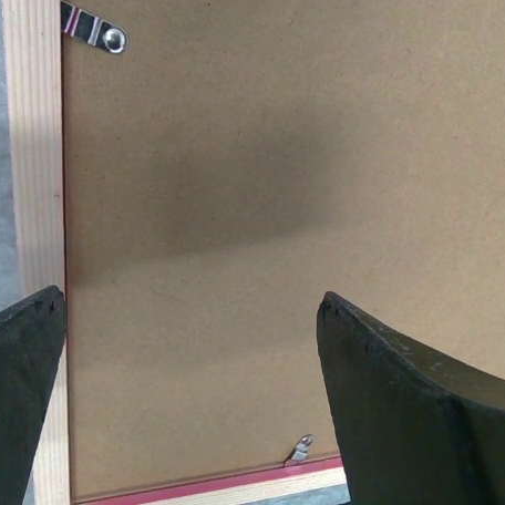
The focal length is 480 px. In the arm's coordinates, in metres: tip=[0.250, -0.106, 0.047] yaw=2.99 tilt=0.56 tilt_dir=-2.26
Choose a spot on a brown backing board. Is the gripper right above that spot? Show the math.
Brown backing board: pixel (385, 138)
Spot straight below the gripper: (165, 252)
Gap right in the picture ≈ 0.087 m
Gap up in the picture ≈ 0.039 m
Picture right, in the arm's axes = (cos(yaw), sin(yaw)) = (cos(2.99), sin(2.99)) = (-0.989, 0.151)
Picture up, in the arm's axes = (-sin(yaw), cos(yaw)) = (-0.151, -0.989)
Move = gap right × picture right + gap up × picture up = 0.087 × (-0.989, 0.151) + 0.039 × (-0.151, -0.989) = (-0.092, -0.025) m
New position = tip + move = (0.250, -0.106) + (-0.092, -0.025) = (0.158, -0.131) m
Distance to move = √((-0.092)² + (-0.025)²) = 0.095 m
Lined up (within 0.02 m)? 0.095 ≥ 0.02, so no
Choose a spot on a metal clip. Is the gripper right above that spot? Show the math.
Metal clip: pixel (85, 28)
Spot straight below the gripper: (165, 252)
Gap right in the picture ≈ -0.023 m
Gap up in the picture ≈ 0.076 m
Picture right, in the arm's axes = (cos(yaw), sin(yaw)) = (cos(2.99), sin(2.99)) = (-0.989, 0.151)
Picture up, in the arm's axes = (-sin(yaw), cos(yaw)) = (-0.151, -0.989)
Move = gap right × picture right + gap up × picture up = -0.023 × (-0.989, 0.151) + 0.076 × (-0.151, -0.989) = (0.011, -0.079) m
New position = tip + move = (0.250, -0.106) + (0.011, -0.079) = (0.261, -0.185) m
Distance to move = √(0.011² + (-0.079)²) = 0.080 m
Lined up (within 0.02 m)? 0.080 ≥ 0.02, so no
